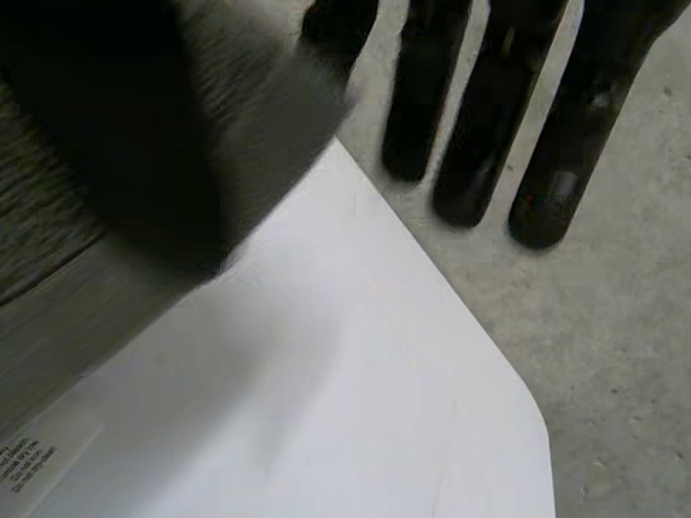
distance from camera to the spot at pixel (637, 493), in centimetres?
The depth is 55.9 cm.

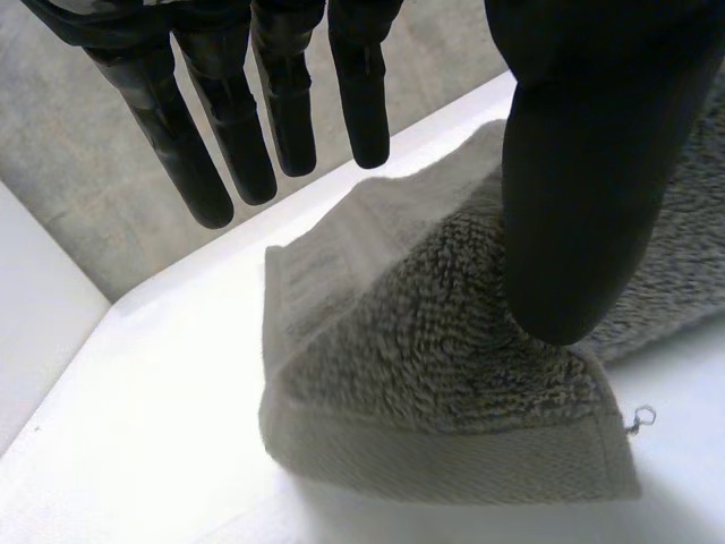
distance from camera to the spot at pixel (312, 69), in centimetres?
The depth is 61.5 cm.

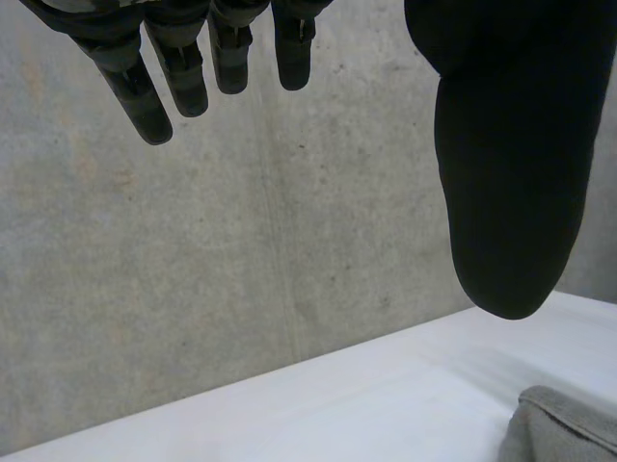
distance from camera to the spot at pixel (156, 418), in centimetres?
The depth is 64.2 cm.

